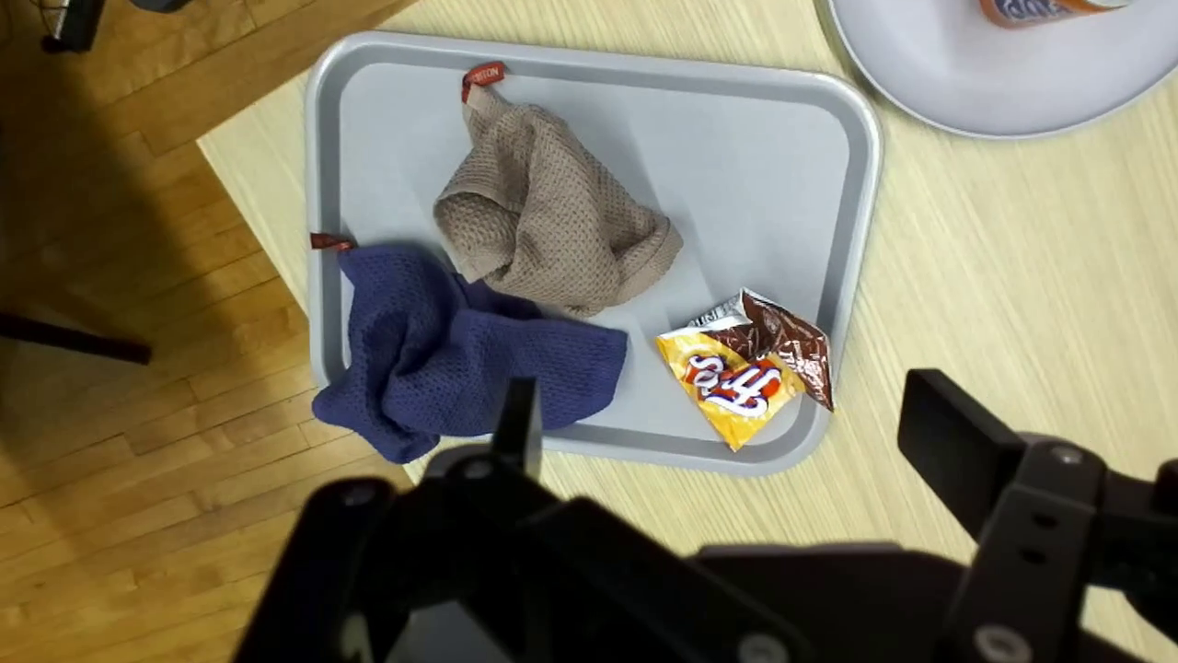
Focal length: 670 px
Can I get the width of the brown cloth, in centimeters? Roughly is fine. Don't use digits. eleven centimetres
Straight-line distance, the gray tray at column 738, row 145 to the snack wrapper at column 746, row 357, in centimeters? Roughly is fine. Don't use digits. fifteen centimetres
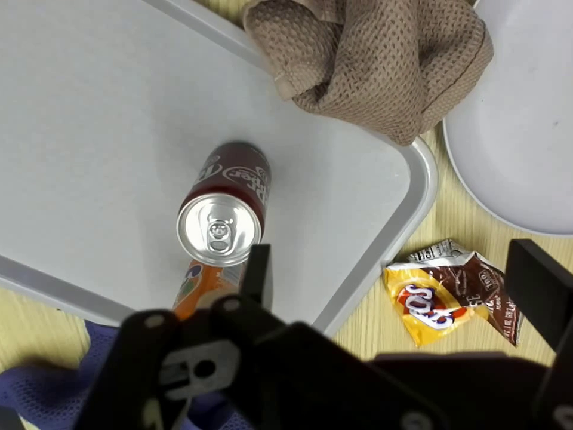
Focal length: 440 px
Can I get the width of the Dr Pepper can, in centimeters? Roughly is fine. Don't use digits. five centimetres
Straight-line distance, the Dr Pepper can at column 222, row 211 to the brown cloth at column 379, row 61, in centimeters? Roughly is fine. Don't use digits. thirteen centimetres
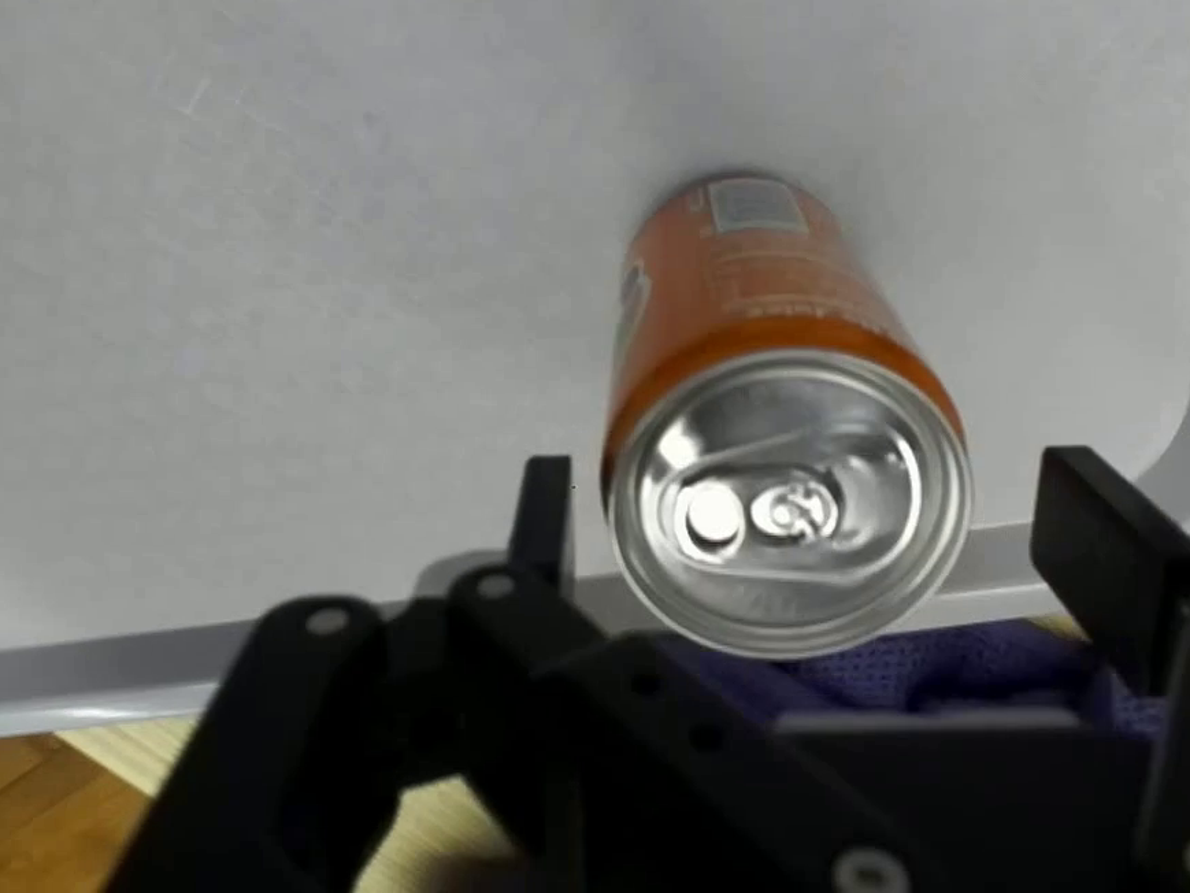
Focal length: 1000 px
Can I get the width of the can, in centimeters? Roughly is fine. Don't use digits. five centimetres
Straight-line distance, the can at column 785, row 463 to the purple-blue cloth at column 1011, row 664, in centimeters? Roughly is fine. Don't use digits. eighteen centimetres
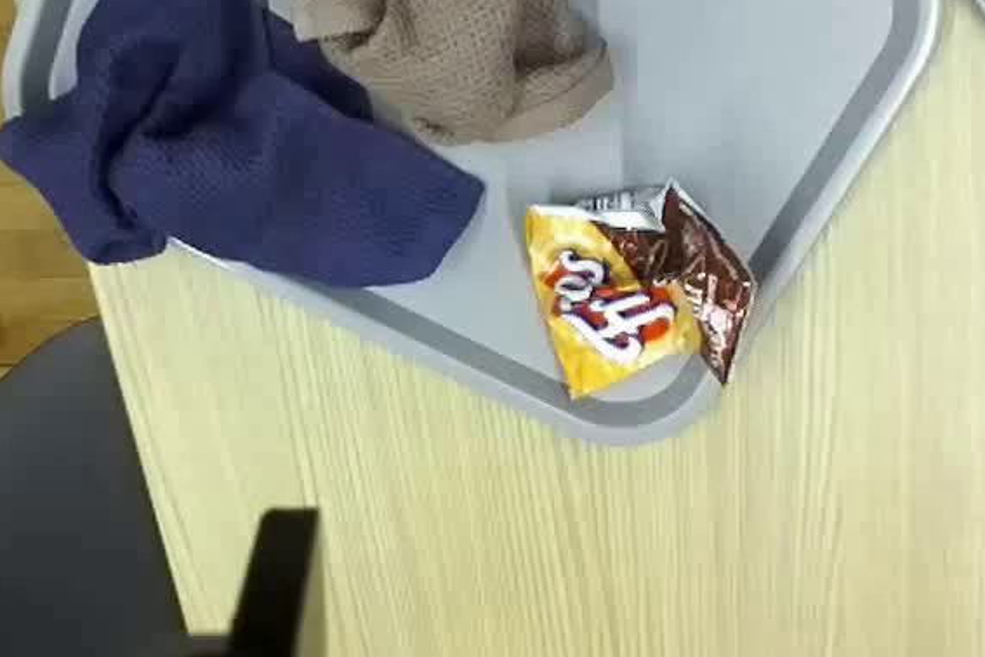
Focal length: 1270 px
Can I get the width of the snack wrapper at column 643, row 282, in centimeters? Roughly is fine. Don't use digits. eleven centimetres
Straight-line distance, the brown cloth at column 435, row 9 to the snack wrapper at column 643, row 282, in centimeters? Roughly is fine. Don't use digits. eighteen centimetres
